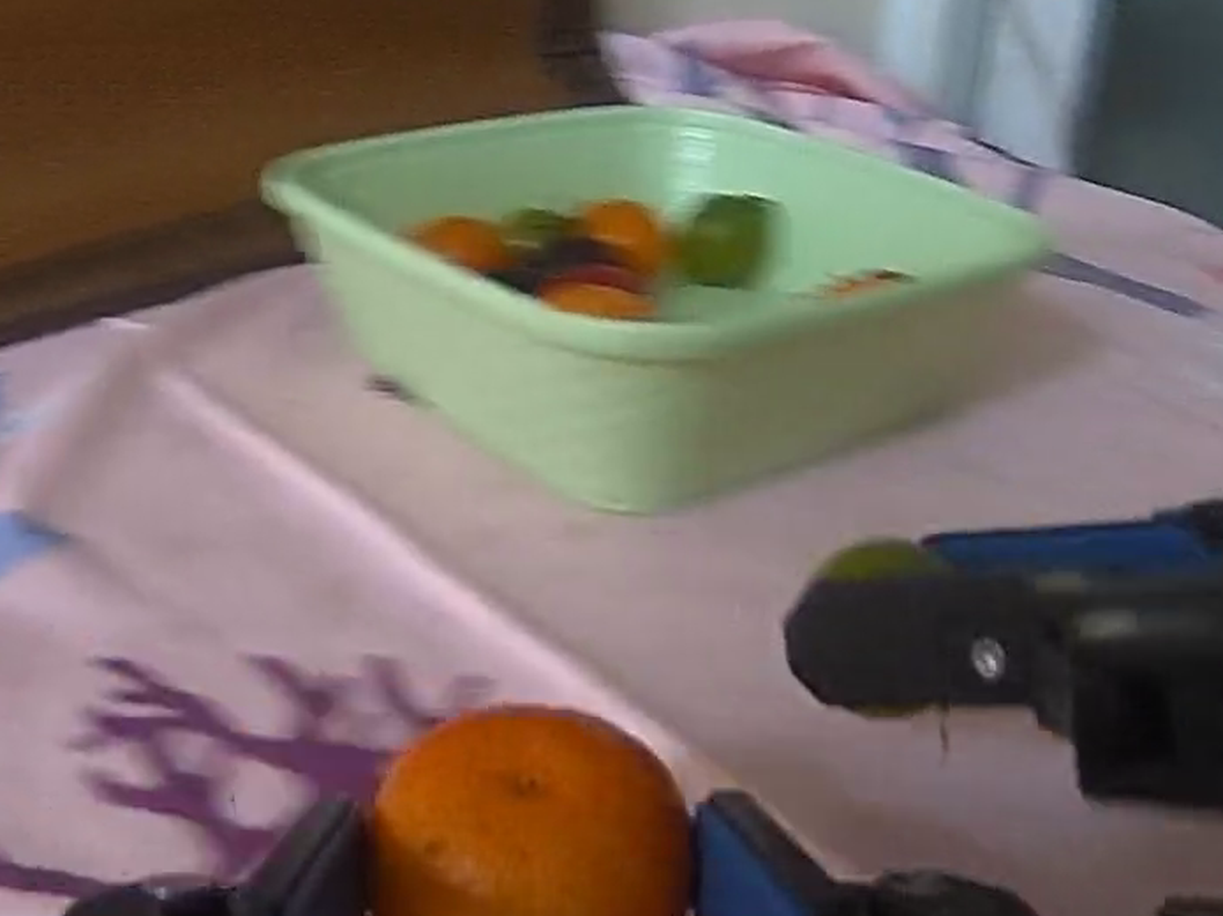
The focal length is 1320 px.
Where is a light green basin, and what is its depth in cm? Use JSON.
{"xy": [659, 411], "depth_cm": 27.5}
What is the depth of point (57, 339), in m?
0.380
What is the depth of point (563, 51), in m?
0.569
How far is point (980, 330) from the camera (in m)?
0.332
